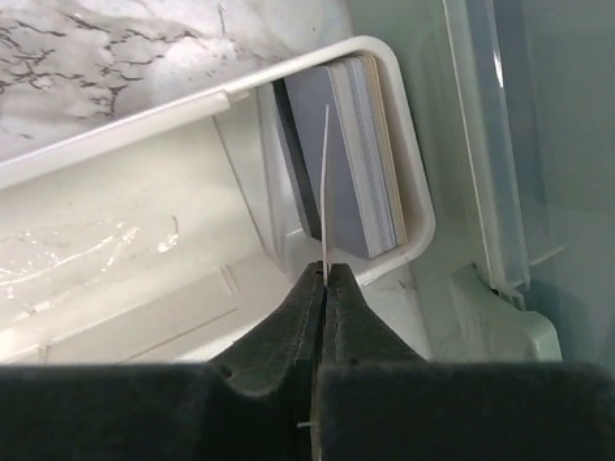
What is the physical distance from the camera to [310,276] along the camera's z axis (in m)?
0.13

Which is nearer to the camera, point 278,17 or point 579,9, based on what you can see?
point 579,9

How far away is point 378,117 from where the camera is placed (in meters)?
0.21

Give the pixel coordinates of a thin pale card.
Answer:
(325, 169)

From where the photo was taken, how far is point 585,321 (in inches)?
7.17

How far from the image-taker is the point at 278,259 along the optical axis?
26.7cm

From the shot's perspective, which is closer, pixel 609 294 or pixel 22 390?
pixel 22 390

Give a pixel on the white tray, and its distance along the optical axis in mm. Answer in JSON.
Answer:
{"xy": [193, 106], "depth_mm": 195}

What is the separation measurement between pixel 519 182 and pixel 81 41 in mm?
184

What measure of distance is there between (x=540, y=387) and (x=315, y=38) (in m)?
0.24

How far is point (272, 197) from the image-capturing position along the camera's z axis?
262 millimetres

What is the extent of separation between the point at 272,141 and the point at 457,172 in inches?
4.05

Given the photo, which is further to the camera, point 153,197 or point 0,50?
point 153,197

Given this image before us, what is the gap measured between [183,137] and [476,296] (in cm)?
14.7

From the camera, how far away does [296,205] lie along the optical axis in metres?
0.27

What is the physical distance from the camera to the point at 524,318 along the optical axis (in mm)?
170

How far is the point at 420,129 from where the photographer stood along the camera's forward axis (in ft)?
0.70

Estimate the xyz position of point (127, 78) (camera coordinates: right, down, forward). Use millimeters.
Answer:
(-78, -66, 224)

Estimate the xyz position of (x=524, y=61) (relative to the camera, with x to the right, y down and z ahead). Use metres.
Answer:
(0.069, -0.054, 0.156)
